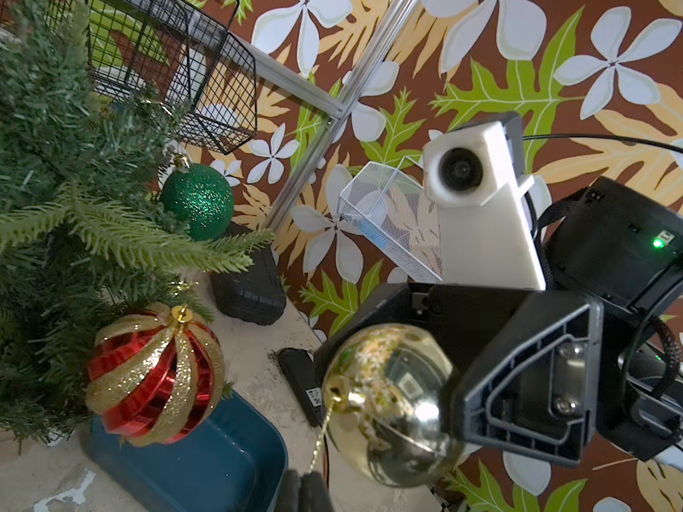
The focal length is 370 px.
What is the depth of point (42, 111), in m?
0.188
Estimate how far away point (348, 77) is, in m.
0.817
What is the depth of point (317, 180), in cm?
92.4
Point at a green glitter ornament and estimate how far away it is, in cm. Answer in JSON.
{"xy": [195, 194], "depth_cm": 27.9}
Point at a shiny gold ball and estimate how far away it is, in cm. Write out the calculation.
Position in the image: (389, 370)
Opposite edges: (331, 414), (442, 399)
Size in pixels = sqrt((442 - 331)^2 + (414 - 399)^2) = 112 px
Actual size ≈ 3.9 cm
Depth = focal length * actual size / size in pixels = 370 * 3.9 / 112 = 12.9 cm
